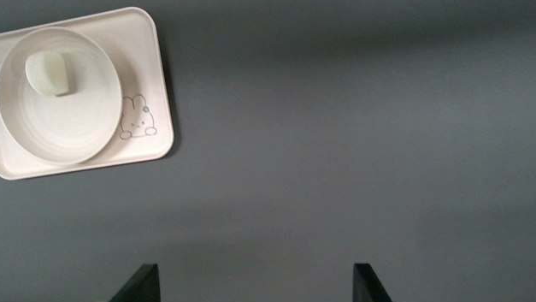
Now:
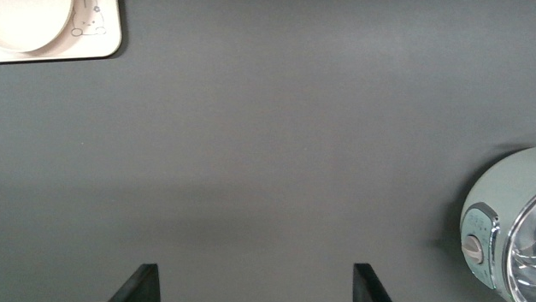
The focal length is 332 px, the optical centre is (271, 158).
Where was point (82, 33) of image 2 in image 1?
[131, 136]
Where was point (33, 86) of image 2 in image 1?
[83, 195]
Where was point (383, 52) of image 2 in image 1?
[467, 122]
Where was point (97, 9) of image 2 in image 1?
[146, 109]
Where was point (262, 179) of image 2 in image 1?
[342, 273]
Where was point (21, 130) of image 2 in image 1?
[71, 243]
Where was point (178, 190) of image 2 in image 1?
[247, 294]
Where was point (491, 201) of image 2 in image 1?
out of view
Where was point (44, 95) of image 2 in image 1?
[95, 203]
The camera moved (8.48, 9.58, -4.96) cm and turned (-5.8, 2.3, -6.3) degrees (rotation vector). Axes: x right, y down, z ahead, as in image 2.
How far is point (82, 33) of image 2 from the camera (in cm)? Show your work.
Same point in image 1: (131, 136)
Lens distortion: small
Without the rotation = (131, 136) rotated by (5.8, -2.3, 6.3) degrees = (118, 85)
Disparity in y = 85 − 33 = 52 px
Pixels from centre = 85 − 158 = -73 px
Depth = (focal length × move down − pixels from centre × move ahead) / disparity = (332 × 9.58 − (-73) × (-4.96)) / 52 = (3180.56 − 362.08) / 52 = 2818.48 / 52 = 54.2 cm
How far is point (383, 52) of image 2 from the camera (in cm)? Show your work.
Same point in image 1: (467, 122)
Lens distortion: small
Without the rotation = (467, 122) rotated by (5.8, -2.3, 6.3) degrees = (456, 110)
Disparity in x = 456 − 383 = 73 px
Pixels from centre = 456 − 271 = 185 px
Depth = (focal length × move right − pixels from centre × move ahead) / disparity = (332 × 8.48 − 185 × (-4.96)) / 73 = (2815.36 − (-917.6)) / 73 = 3732.96 / 73 = 51.1 cm
